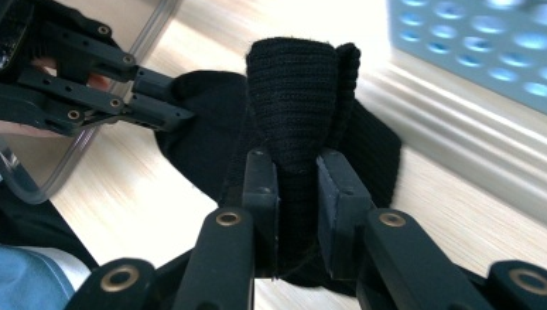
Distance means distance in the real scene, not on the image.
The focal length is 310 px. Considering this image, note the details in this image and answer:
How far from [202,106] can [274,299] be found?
0.127 m

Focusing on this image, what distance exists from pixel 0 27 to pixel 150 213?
0.133 metres

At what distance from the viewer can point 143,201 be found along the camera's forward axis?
22.0 centimetres

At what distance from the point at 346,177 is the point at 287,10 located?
16.4cm

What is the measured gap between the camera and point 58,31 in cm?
16.7

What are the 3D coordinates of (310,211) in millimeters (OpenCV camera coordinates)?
(11, 17, 92)

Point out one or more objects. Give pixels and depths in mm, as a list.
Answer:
- basket (491,47): 126 mm

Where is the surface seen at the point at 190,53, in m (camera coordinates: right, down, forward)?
(-0.063, -0.077, 0.230)

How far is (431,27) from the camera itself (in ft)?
0.453

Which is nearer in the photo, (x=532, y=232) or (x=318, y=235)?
(x=318, y=235)

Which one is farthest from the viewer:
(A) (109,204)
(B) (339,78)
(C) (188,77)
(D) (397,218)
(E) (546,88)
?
(A) (109,204)

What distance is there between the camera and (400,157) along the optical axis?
0.168m

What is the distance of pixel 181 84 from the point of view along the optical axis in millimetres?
198

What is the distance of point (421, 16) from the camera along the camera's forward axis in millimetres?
134

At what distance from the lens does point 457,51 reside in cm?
14.3

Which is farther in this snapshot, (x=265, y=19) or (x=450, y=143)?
(x=265, y=19)

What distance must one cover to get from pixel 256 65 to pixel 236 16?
150 mm

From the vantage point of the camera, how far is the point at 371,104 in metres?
0.178
